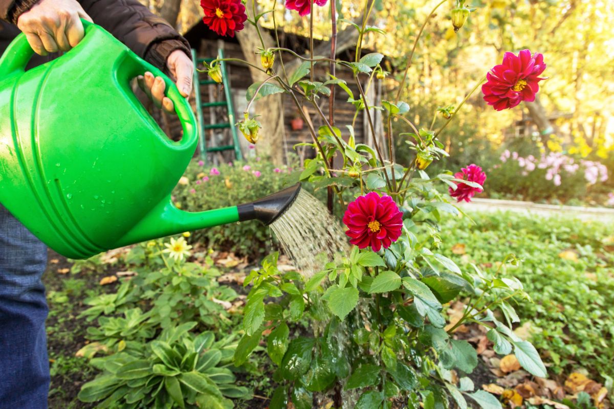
<question>distance camera the black spout nozzle
(Unit: inches) No need to be exact. Leave out the unit.</question>
<answer>29</answer>
<question>How long is the black spout nozzle in actual size, in inches? No need to be exact. Leave out the unit.</question>
<answer>4</answer>
<question>Estimate the true distance between the watering can spout seen at (206, 218) and the plant stem seen at (373, 131). (Unit: inches) No need to be exact. Leave out the unit.</question>
<answer>12</answer>
<question>Camera distance of the watering can spout, in inches? No need to be exact. Leave out the unit.</question>
<answer>29</answer>
